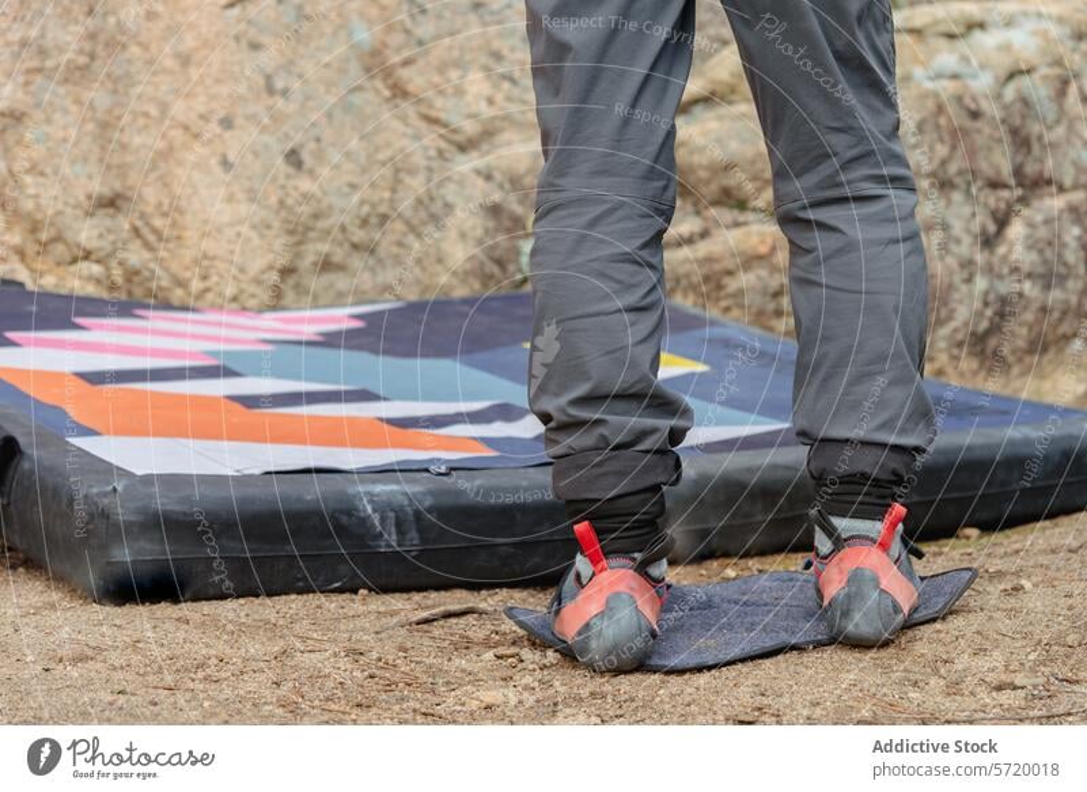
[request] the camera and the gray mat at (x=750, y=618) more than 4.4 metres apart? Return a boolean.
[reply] false
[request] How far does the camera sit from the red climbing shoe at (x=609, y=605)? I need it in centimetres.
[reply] Around 202.0 centimetres.
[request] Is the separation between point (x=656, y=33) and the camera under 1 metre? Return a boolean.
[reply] false
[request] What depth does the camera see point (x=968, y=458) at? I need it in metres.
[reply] I'd estimate 2.805 metres.
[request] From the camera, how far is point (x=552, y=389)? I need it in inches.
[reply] Looks like 80.2 inches.
